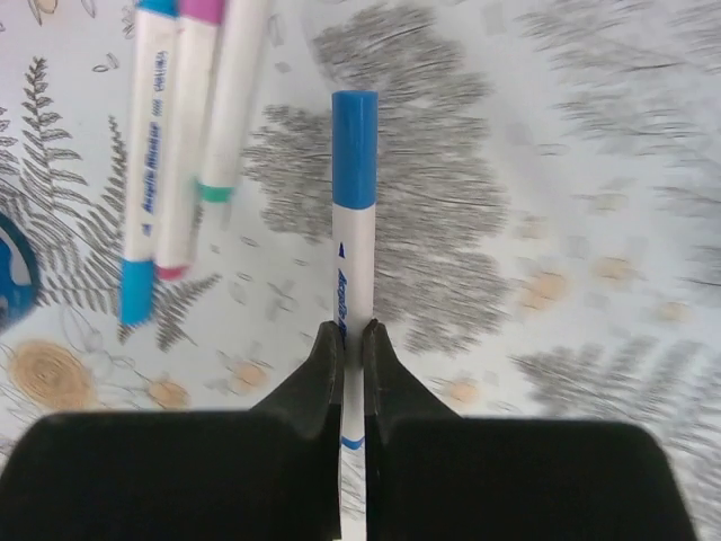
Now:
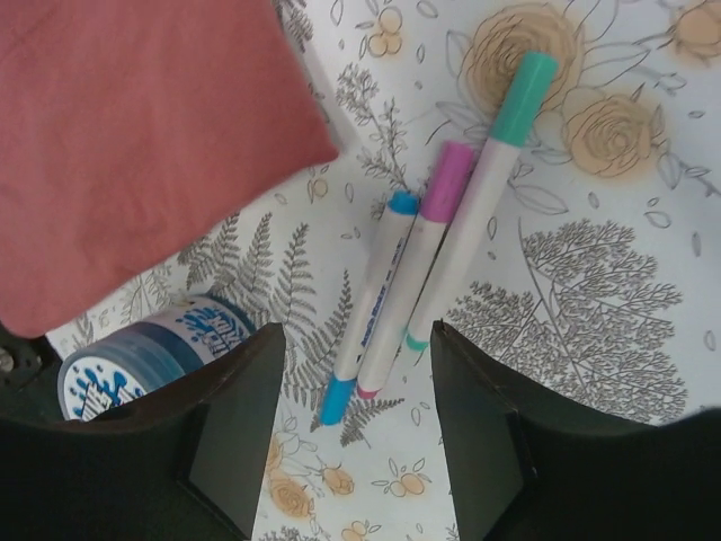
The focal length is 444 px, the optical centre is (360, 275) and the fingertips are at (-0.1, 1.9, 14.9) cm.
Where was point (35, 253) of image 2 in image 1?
out of view
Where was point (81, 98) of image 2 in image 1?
out of view
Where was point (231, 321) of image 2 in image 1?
out of view
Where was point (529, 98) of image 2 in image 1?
out of view
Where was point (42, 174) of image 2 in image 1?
out of view
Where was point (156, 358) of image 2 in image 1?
out of view
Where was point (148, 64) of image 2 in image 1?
out of view
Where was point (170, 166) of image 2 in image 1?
out of view
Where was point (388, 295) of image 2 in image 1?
[166, 138]
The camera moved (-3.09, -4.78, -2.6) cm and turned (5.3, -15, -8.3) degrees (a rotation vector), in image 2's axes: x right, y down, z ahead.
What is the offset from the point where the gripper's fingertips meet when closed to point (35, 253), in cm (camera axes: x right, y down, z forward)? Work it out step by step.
Match in image 1: out of view, so can't triangulate
Depth ≈ 25.3 cm
Right of the camera ≈ -18.8 cm
Down from the camera ≈ -1.3 cm
Offset = (right, down, depth) - fingertips = (-18.8, -1.3, 25.3) - (-0.1, 1.9, 14.9) = (-18.7, -3.2, 10.4) cm
Between the fingers? no
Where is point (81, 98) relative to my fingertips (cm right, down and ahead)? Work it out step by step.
Match in image 1: out of view, so can't triangulate
Depth ≈ 20.6 cm
Right of the camera ≈ -13.1 cm
Down from the camera ≈ -8.3 cm
Offset = (right, down, depth) - fingertips = (-13.1, -8.3, 20.6) - (-0.1, 1.9, 14.9) = (-13.0, -10.2, 5.7) cm
Between the fingers? no
